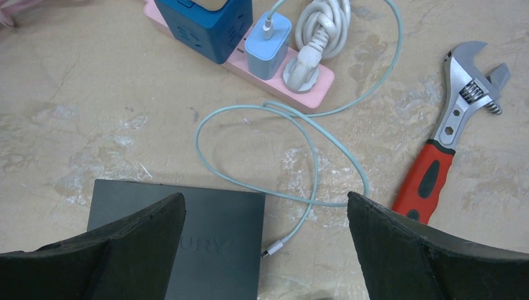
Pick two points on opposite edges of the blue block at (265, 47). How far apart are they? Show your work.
True size ≈ 5.5 cm
Edges: (251, 72), (285, 16)
Size in pixels = √((285 - 251)² + (72 - 16)²) = 66 px
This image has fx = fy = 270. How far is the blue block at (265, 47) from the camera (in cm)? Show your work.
Distance = focal length × true size / size in pixels = 270 × 5.5 / 66 = 22.5 cm
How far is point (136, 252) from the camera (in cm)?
9.2
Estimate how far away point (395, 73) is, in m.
0.291
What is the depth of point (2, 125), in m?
0.280
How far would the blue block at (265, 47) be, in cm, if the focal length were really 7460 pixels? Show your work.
Distance = focal length × true size / size in pixels = 7460 × 5.5 / 66 = 621.7 cm
